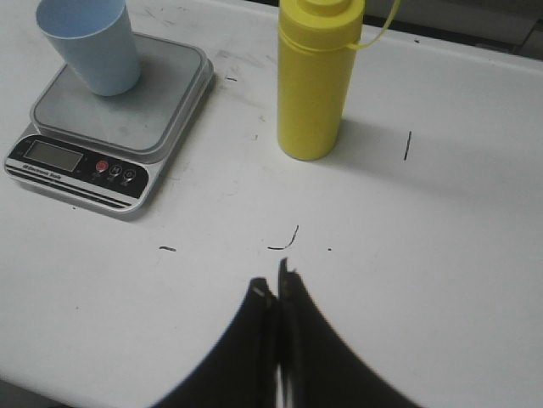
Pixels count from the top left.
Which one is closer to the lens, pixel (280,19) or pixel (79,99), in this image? That's pixel (280,19).
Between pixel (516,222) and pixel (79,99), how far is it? Looks like 43.8 centimetres.
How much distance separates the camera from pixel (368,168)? I'd say 42.4 centimetres.
